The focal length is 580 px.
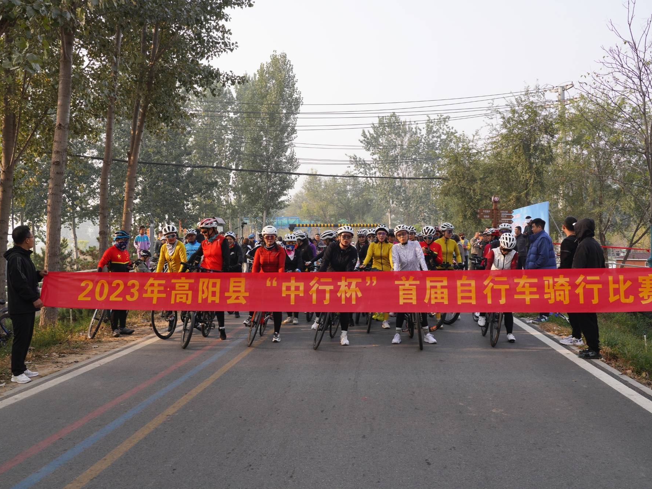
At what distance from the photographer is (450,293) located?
9141mm

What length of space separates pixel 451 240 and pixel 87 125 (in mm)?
10939

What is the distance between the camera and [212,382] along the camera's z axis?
7046 millimetres

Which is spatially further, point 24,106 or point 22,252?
point 24,106

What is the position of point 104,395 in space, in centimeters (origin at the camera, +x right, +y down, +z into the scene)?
(-250, 170, 649)

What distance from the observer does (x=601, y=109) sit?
61.9 feet

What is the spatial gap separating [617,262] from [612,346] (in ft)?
35.1

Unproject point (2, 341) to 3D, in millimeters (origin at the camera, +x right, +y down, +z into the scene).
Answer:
(-5165, 1553, 9194)

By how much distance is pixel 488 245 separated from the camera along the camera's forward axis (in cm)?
1269

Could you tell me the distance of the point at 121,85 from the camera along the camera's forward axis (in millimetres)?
16597

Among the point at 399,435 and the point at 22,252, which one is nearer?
the point at 399,435

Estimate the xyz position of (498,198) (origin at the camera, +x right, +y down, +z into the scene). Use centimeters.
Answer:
(826, -222, 2802)

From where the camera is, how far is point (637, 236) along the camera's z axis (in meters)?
45.9

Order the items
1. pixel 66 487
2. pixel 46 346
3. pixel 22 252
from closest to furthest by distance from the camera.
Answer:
pixel 66 487 < pixel 22 252 < pixel 46 346

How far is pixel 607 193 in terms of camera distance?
3171 centimetres

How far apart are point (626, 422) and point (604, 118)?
43.5 feet

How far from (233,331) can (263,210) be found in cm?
4682

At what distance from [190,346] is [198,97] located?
40.0 feet

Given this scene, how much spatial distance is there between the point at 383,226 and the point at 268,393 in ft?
19.1

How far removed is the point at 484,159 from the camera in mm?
36849

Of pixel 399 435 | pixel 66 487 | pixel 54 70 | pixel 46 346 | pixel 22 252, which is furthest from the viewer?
pixel 54 70

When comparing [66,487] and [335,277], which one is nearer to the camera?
[66,487]

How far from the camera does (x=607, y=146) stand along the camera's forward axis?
2455 centimetres
